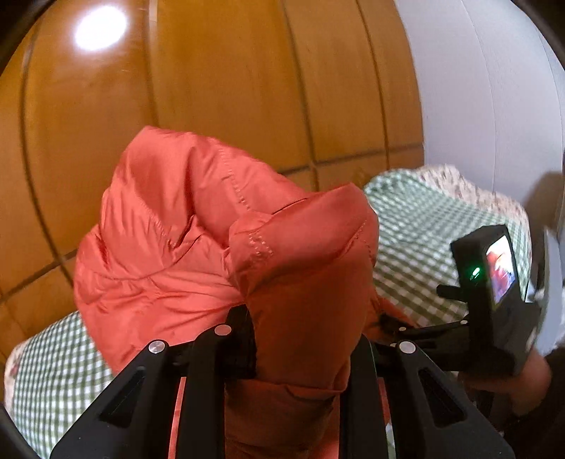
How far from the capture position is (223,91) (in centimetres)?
39.1

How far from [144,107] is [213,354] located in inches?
18.74

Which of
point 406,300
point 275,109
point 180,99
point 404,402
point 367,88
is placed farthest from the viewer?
point 367,88

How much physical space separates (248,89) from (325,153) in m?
0.303

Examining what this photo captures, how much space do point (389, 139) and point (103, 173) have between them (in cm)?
95.9

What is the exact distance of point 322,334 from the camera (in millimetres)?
68

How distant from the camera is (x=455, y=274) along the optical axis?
284 mm

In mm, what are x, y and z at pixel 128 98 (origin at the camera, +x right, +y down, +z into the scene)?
(-315, -290, 288)

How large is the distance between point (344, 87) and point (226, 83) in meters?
0.386

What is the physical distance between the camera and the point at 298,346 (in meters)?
0.068

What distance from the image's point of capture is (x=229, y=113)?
42.1 centimetres

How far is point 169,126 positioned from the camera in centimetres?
36.2

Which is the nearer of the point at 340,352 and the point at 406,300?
the point at 340,352

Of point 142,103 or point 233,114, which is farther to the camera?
point 233,114

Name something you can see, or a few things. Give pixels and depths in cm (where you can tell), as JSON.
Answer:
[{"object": "pale wall", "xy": [494, 88]}, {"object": "orange padded jacket", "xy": [184, 226]}, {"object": "green checked bedcover", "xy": [423, 226], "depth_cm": 45.1}]

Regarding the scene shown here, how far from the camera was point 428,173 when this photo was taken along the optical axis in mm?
732

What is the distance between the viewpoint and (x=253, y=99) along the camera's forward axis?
434mm

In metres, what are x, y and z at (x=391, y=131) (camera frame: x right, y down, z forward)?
(0.450, -0.443, 0.732)
